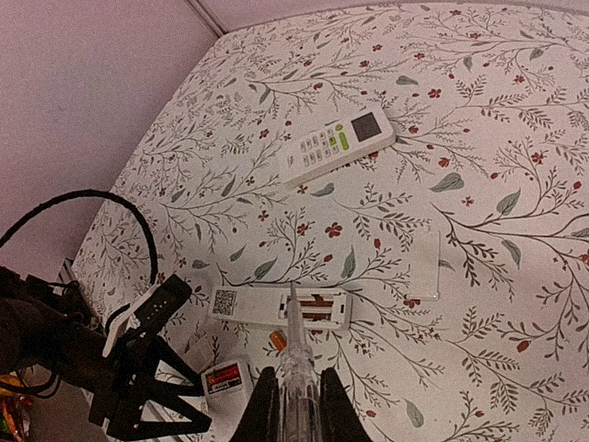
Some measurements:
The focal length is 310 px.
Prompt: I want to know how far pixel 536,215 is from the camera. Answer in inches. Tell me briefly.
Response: Depth: 8.5 inches.

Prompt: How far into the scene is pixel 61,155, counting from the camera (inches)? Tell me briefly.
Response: The camera is 22.0 inches from pixel 61,155.

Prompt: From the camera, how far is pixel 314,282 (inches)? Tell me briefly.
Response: It's 11.6 inches away.

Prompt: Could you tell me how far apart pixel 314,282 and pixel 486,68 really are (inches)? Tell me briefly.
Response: Somewhere around 12.6 inches.

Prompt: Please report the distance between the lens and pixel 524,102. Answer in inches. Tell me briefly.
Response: The depth is 10.2 inches.

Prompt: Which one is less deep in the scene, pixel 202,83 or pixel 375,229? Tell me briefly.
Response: Pixel 375,229 is closest.

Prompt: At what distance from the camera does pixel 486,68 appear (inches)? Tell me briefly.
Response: It's 11.8 inches away.

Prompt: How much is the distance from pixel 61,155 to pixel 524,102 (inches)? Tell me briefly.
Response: Approximately 32.5 inches.

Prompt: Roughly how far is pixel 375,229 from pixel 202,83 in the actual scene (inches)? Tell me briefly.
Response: I'd say 21.4 inches.

